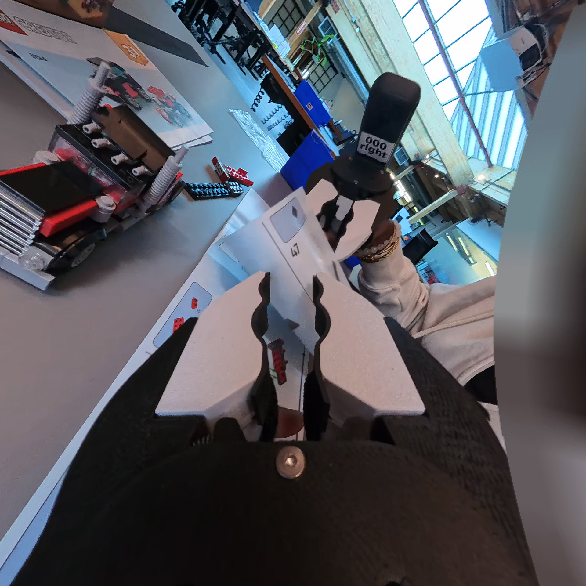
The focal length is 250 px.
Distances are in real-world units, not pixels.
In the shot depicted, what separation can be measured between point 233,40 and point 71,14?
6087 mm

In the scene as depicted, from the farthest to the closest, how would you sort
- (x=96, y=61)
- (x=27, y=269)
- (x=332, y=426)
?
(x=96, y=61), (x=332, y=426), (x=27, y=269)

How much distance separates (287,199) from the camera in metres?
0.150

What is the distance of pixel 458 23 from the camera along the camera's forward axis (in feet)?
14.674

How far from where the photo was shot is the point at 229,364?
0.075 meters

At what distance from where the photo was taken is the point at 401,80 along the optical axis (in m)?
0.214

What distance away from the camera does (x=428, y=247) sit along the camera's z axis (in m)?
2.397

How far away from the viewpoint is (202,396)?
0.216ft

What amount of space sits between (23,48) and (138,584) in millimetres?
290

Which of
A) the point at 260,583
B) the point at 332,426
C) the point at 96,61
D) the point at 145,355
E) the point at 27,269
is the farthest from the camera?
the point at 96,61

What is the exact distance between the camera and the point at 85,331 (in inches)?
4.40

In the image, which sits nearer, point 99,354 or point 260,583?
point 260,583

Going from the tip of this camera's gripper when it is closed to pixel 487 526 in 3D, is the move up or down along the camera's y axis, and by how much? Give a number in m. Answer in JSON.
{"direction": "down", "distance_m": 0.049}

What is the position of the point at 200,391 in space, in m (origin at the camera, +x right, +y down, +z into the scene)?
(-0.025, 0.027, 0.068)

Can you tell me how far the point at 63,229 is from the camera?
10.5 cm

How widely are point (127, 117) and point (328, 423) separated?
22.4 cm

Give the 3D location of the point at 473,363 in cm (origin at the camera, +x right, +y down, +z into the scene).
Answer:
(22.2, 8.7, 30.2)

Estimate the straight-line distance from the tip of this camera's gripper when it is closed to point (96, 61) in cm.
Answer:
27.9

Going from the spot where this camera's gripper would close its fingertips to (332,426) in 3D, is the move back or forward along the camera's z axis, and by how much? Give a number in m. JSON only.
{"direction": "forward", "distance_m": 0.038}

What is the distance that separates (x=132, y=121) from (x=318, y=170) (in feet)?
0.640

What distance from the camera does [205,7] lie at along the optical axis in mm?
3150

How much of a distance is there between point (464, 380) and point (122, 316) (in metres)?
0.351

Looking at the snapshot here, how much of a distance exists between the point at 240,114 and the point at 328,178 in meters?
0.383

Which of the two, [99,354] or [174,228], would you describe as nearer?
[99,354]

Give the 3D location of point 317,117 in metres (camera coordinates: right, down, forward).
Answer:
(0.171, -1.237, 1.729)

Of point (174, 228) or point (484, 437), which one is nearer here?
point (484, 437)

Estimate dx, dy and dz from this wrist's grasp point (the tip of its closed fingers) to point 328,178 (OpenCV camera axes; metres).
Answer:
(0.041, -0.118, 0.130)
